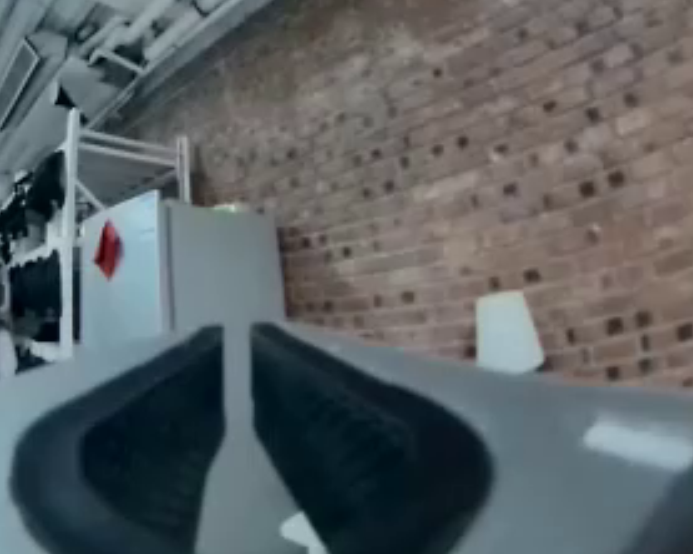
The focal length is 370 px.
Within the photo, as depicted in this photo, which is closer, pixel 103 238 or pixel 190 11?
pixel 103 238

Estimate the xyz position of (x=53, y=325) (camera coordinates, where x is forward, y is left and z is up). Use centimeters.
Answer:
(143.2, 127.4, -31.7)

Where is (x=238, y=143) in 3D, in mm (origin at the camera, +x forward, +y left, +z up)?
(1560, 466, 582)

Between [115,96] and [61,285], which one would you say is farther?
[115,96]

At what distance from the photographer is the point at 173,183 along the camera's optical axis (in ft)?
5.706

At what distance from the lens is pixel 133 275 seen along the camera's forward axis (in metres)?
0.977

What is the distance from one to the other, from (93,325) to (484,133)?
1368mm

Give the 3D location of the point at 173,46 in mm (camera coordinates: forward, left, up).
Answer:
(1474, 817, 1119)

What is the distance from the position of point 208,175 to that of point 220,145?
162 millimetres

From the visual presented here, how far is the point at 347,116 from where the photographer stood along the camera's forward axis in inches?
50.77

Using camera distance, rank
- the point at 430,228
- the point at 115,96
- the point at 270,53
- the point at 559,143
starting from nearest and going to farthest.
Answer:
the point at 559,143, the point at 430,228, the point at 270,53, the point at 115,96

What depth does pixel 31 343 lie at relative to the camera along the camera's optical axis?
1.353 m

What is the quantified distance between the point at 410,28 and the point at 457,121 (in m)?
0.374

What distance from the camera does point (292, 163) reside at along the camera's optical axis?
4.667ft

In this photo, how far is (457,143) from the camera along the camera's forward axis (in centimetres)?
112.6

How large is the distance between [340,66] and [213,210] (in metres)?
0.728

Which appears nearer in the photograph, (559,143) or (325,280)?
(559,143)

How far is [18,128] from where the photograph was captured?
198.8 centimetres

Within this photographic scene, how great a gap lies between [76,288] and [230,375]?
2.275 feet

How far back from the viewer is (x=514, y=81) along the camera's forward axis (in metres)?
1.019

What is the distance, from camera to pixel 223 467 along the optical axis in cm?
108.7

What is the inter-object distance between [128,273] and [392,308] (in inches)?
32.15

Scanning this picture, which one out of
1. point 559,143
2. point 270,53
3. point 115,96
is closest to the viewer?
point 559,143
